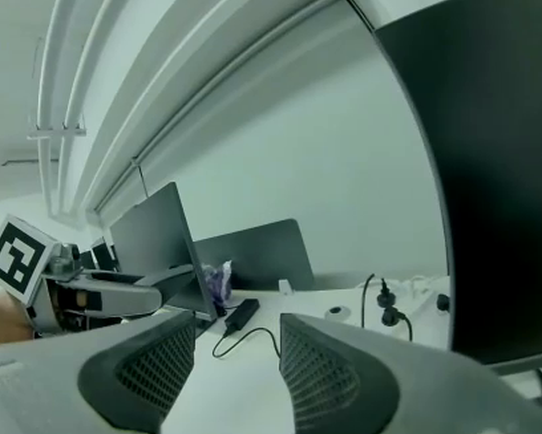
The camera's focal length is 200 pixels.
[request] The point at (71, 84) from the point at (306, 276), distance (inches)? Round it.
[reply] 102 inches
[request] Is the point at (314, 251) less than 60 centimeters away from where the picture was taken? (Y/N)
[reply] N
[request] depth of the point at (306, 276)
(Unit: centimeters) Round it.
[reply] 61 centimeters
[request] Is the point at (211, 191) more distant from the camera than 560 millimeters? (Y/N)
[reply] Y
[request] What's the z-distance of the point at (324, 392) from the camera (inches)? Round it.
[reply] 3 inches
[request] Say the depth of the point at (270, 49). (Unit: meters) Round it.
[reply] 0.72 meters
